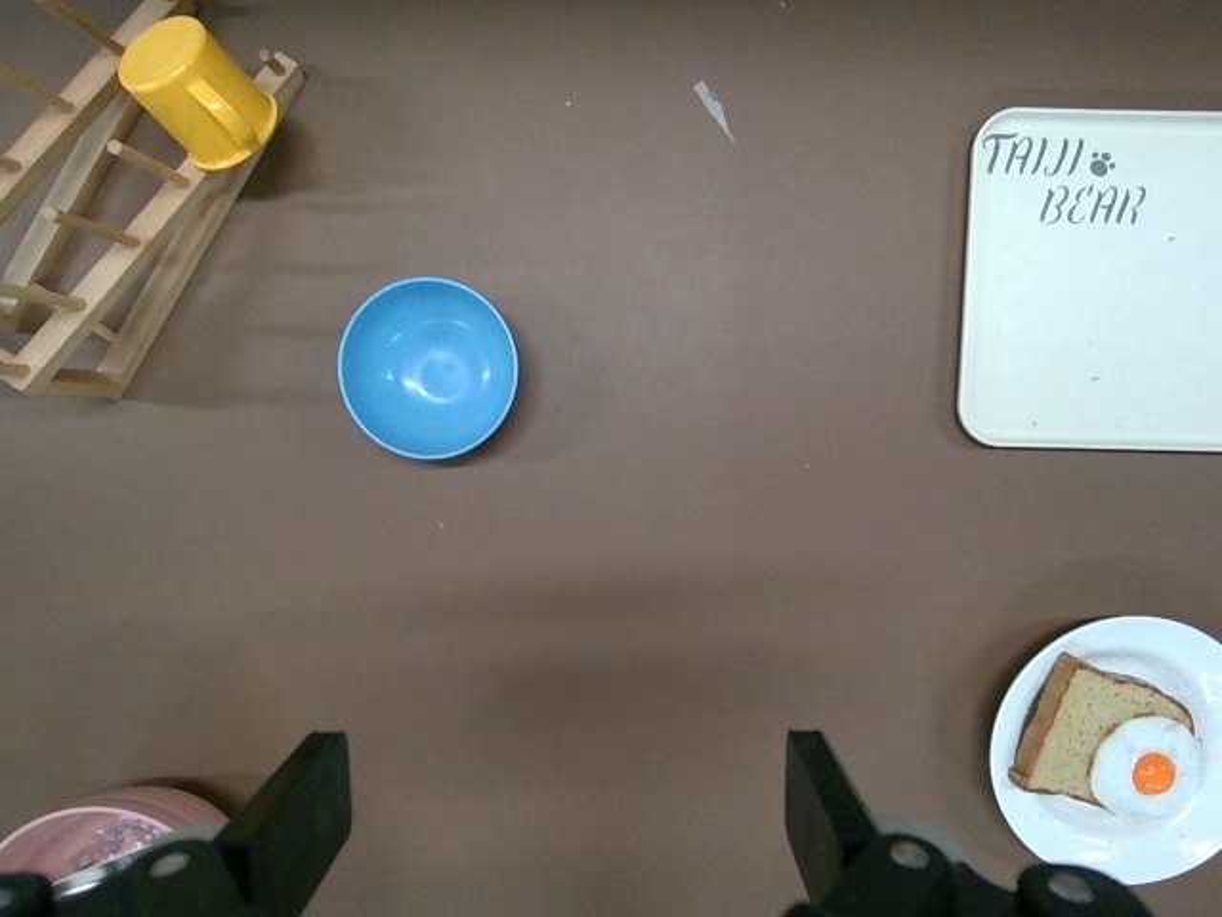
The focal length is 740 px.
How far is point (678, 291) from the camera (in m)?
0.593
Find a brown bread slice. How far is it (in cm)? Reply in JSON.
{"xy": [1083, 702], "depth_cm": 57.6}
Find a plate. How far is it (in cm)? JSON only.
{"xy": [1093, 272], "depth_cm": 58.7}
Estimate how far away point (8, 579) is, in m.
0.614
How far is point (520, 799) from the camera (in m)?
0.622
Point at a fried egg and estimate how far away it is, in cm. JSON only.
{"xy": [1148, 765], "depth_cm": 57.4}
